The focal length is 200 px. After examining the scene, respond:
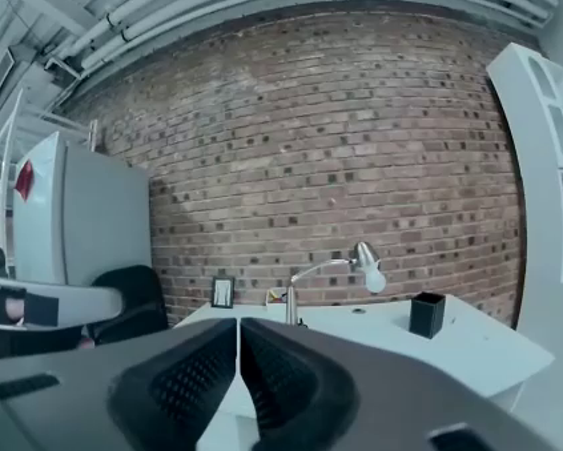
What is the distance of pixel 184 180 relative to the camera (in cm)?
99.2

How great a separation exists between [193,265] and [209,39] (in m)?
1.478

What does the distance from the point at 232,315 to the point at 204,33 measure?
177.2cm

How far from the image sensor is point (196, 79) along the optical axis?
0.993m

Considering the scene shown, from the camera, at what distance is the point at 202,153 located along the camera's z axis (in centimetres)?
98.4

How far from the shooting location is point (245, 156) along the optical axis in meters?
0.963

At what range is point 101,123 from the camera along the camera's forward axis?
1065 millimetres

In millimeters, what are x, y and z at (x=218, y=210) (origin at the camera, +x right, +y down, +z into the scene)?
(-313, -74, 975)

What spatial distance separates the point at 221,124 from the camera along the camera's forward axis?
97.6 centimetres

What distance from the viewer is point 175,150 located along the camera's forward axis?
39.31 inches

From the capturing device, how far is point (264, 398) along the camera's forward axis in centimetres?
8.0

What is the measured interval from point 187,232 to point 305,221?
0.615 m

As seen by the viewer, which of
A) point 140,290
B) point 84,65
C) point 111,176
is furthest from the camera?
point 84,65

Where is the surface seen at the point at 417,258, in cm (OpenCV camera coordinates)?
(64.2, 15.4, 89.8)

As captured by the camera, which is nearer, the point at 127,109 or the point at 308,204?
the point at 308,204

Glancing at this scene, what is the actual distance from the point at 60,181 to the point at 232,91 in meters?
0.955

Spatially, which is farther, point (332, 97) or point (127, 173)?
point (332, 97)

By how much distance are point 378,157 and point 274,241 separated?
629 mm

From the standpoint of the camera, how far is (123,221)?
0.740 meters

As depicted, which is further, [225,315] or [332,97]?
[332,97]

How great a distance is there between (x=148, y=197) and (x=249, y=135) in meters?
0.651

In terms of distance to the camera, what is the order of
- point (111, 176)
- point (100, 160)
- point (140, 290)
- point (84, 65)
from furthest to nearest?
point (84, 65) > point (140, 290) > point (111, 176) > point (100, 160)

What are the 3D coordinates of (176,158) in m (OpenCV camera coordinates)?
(-0.584, -0.384, 0.998)
